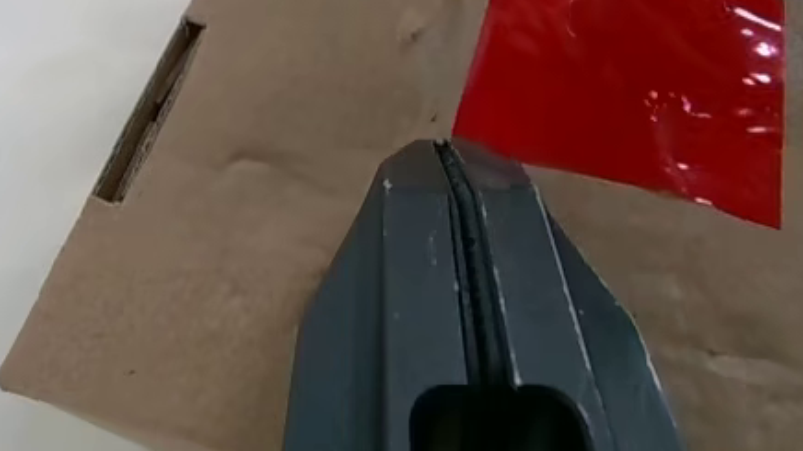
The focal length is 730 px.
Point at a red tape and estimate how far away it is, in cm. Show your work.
Position in the image: (619, 72)
Opposite edges: (480, 31), (784, 110)
Span in the image = sqrt((784 - 480)**2 + (110 - 31)**2) = 314 px
Actual span ~ 4.7 cm
Depth = focal length * actual span / span in the image = 730 * 4.7 / 314 = 10.9 cm
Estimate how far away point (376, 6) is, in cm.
12.3
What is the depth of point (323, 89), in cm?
11.7
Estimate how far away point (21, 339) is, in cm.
10.0
